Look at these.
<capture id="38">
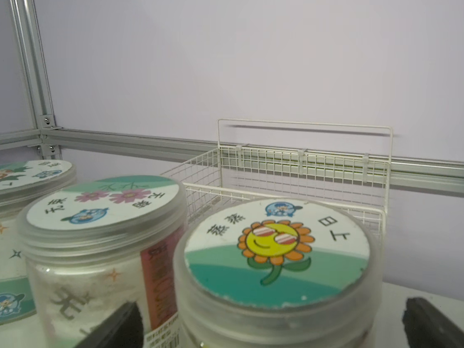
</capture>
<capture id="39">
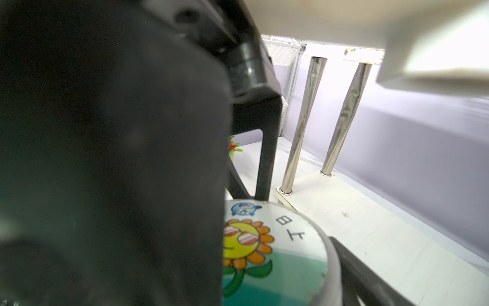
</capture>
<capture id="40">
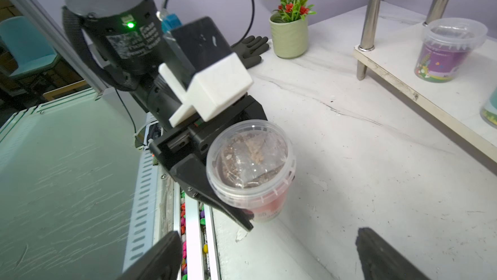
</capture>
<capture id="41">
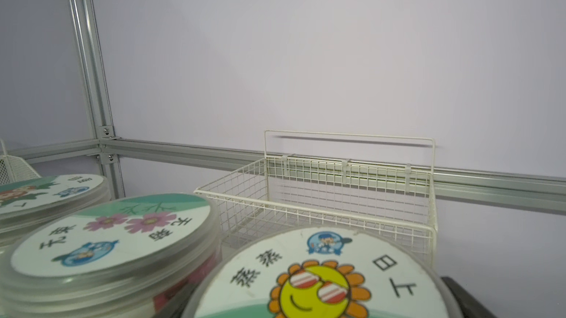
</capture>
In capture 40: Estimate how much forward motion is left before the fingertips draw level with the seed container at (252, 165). Looks like 56 millimetres.
